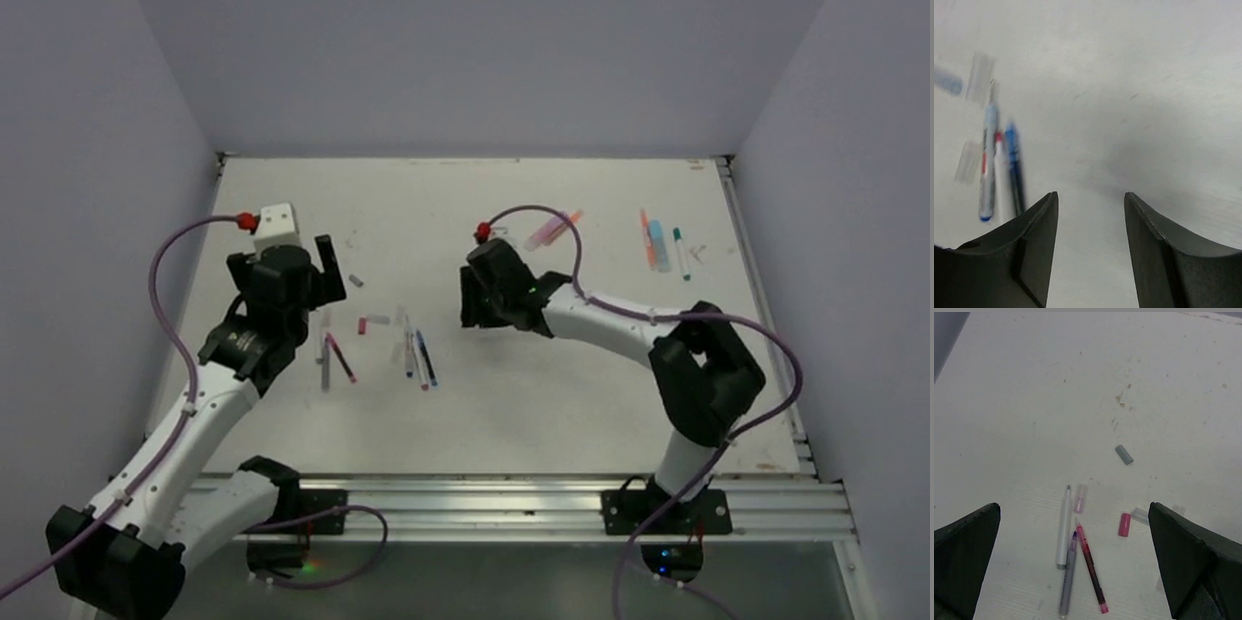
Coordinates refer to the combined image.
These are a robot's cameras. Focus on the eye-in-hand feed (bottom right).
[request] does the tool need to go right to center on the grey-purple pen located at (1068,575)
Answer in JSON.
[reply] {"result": false}
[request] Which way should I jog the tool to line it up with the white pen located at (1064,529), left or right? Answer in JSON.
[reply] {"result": "left"}
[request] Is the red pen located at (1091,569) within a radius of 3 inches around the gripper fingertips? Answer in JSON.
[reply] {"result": false}
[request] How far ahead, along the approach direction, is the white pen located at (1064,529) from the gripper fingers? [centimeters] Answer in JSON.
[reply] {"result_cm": 8.1}
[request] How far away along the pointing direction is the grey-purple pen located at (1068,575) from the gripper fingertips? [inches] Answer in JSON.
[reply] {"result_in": 1.1}
